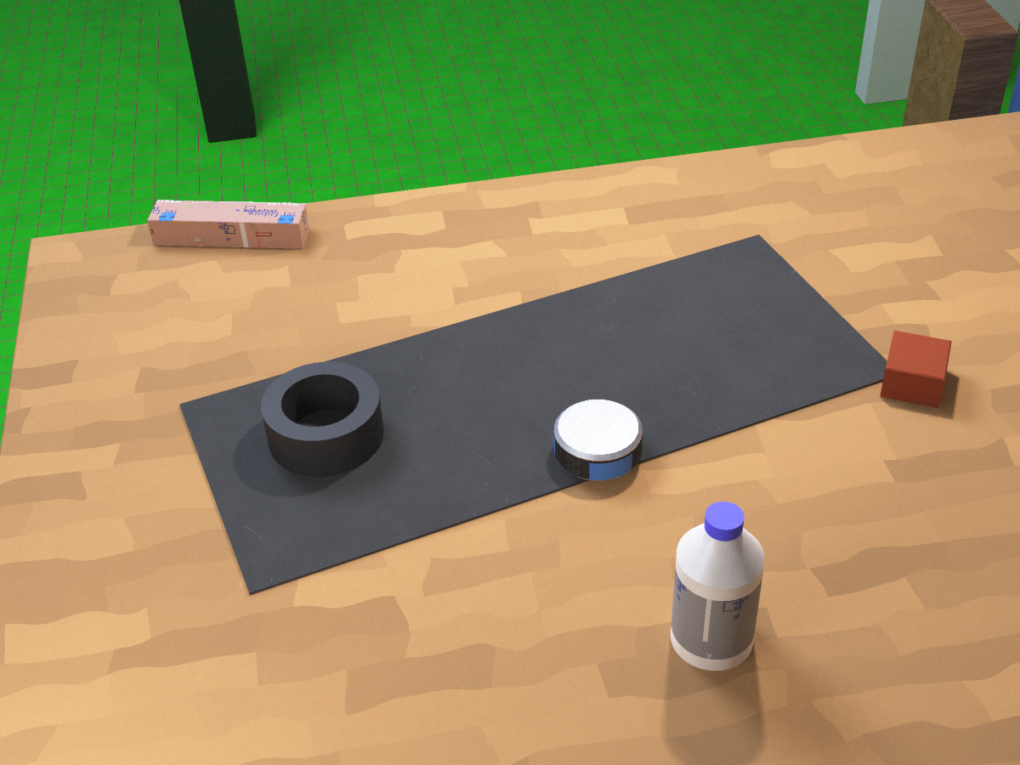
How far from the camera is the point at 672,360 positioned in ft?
4.614

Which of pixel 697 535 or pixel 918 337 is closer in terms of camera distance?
pixel 697 535

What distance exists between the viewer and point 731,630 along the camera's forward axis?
107.9 centimetres

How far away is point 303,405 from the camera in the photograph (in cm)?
135.0

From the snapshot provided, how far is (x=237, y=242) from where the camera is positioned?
1.586 m

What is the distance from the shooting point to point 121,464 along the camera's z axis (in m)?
1.320

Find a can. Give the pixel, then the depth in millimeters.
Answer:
[597, 439], 1270 millimeters

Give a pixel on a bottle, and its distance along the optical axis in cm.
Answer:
[716, 590], 104.6 cm

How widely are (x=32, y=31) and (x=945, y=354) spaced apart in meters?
2.986

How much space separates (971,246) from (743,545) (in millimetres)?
673

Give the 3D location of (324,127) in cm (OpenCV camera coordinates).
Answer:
(-43.9, -60.2, 317.6)

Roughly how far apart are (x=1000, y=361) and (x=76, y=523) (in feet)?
3.083

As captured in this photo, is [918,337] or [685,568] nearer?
[685,568]

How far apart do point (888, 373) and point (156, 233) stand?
0.850 metres

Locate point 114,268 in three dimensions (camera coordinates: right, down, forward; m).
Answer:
(-0.462, -0.134, 1.568)

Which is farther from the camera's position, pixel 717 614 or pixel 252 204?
pixel 252 204

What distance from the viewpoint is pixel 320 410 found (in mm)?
1364

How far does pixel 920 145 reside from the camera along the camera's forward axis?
1.712 m

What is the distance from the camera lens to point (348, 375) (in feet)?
4.370
